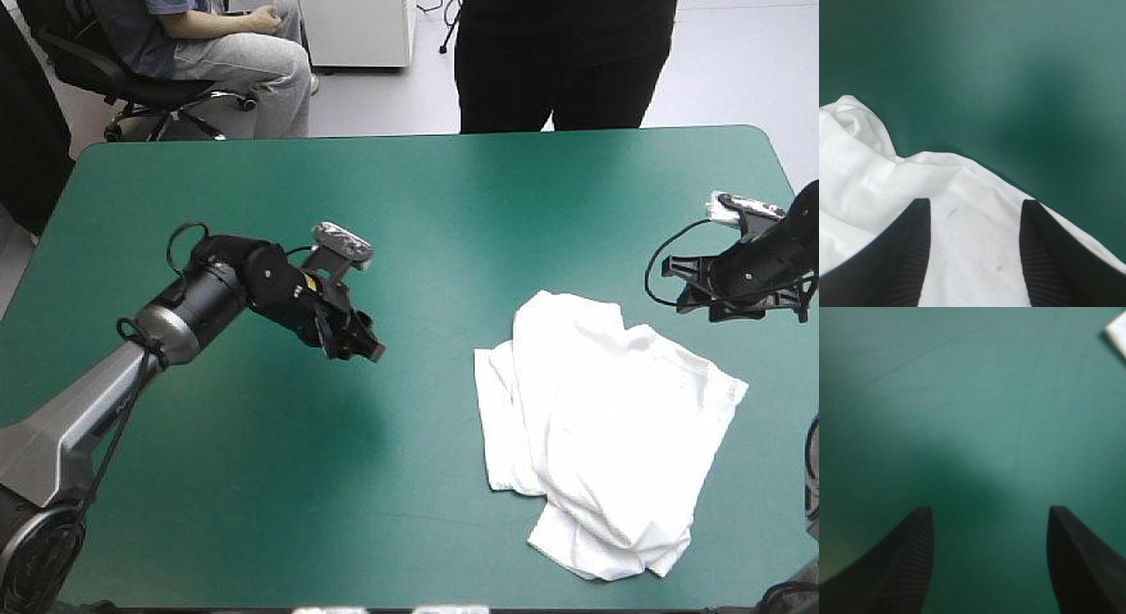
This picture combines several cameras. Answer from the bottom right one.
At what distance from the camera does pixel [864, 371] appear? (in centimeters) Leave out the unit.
21.5
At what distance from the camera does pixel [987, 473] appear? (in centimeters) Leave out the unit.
21.9
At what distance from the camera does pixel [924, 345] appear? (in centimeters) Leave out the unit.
21.5
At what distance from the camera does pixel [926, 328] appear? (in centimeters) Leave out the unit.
21.4
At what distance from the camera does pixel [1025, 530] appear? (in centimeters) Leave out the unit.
22.2
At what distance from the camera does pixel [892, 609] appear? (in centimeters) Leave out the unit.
7.8
